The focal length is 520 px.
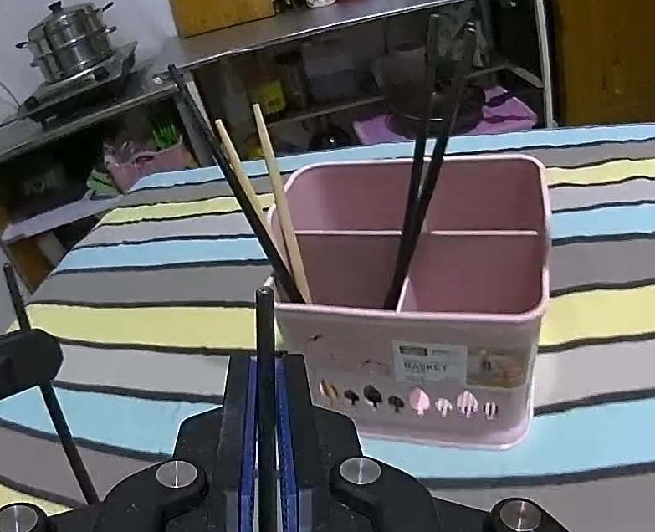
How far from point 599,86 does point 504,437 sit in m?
1.627

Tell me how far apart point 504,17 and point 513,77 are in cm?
21.7

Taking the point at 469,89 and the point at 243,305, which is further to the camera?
the point at 469,89

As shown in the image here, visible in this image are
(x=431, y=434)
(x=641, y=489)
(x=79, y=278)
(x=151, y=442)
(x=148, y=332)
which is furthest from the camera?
(x=79, y=278)

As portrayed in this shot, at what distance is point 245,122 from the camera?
1596mm

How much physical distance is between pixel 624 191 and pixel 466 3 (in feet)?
4.106

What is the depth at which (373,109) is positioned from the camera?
162.8 cm

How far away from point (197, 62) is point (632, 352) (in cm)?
116.0

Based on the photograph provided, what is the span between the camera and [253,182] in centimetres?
64.1

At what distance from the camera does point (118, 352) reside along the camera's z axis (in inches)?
16.51

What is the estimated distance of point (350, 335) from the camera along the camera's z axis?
263mm

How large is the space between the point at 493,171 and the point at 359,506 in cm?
24.0

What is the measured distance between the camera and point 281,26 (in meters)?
1.292

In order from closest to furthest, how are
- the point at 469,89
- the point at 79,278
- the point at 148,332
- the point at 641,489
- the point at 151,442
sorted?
the point at 641,489, the point at 151,442, the point at 148,332, the point at 79,278, the point at 469,89

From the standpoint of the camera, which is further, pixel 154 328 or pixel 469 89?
pixel 469 89

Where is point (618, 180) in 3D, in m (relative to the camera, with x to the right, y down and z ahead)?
(0.300, -0.082, 0.461)

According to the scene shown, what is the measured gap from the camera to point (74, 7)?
3.907 ft

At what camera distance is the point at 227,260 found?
487 mm

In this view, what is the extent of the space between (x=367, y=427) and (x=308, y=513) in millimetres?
249

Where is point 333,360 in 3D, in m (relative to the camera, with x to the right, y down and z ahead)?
(0.004, 0.053, 0.284)

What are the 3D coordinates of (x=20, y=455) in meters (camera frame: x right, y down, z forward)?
(-0.243, 0.159, 0.343)

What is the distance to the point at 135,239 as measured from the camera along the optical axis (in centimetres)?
56.4

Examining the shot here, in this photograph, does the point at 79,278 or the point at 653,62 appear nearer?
the point at 79,278
